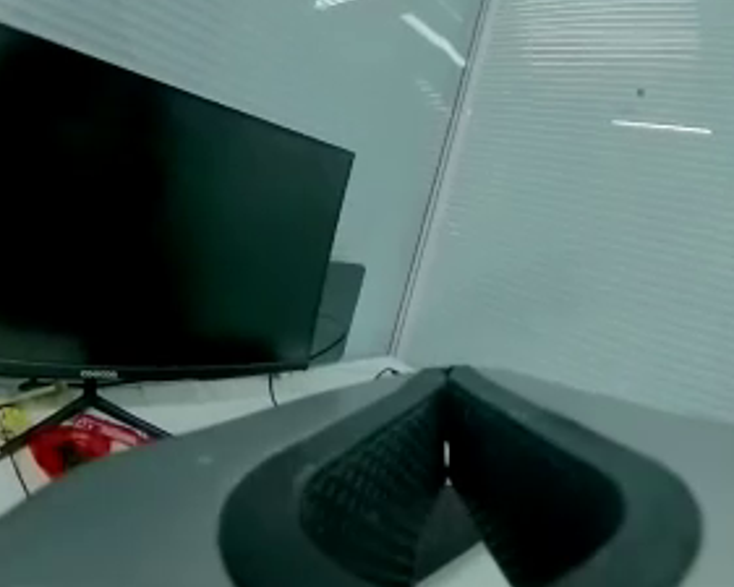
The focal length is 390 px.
[request] Give the depth of the spot at x=508, y=63 relative to the camera. In mm, please. Tell me briefly.
[reply] Estimated at 869 millimeters.
[request] Tell me how far into the scene the spot at x=434, y=142 sits, measured from the camera. In mm, please. Tell me briefly.
[reply] That's 974 millimeters.
[request] Give me the depth of the spot at x=400, y=189. In mm, please. Tell me briefly.
[reply] 954 millimeters or so.
[request] For this photo, is the spot at x=703, y=82 or the spot at x=508, y=358 closer to the camera? Tell me briefly.
[reply] The spot at x=703, y=82 is closer.
